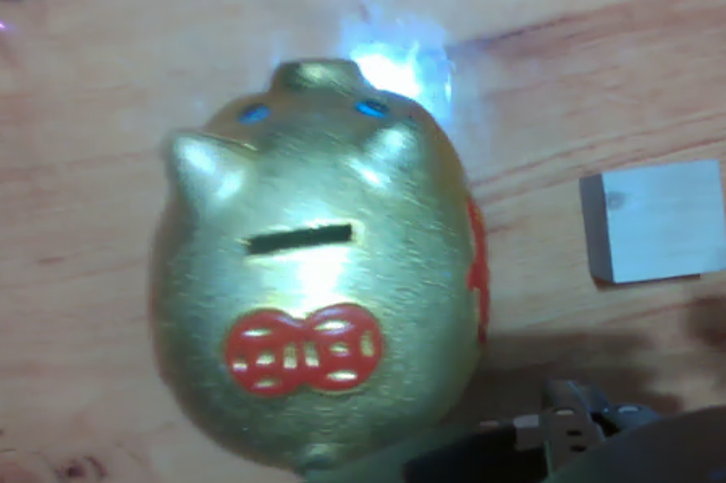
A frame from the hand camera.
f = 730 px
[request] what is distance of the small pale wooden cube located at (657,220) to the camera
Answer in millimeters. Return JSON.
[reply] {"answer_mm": 314}
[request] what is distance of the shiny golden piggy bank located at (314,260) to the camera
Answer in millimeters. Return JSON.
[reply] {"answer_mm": 238}
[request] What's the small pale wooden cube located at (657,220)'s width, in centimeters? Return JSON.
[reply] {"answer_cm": 6.2}
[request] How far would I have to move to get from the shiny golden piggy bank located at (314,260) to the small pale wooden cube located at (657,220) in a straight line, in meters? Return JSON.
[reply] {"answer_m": 0.154}
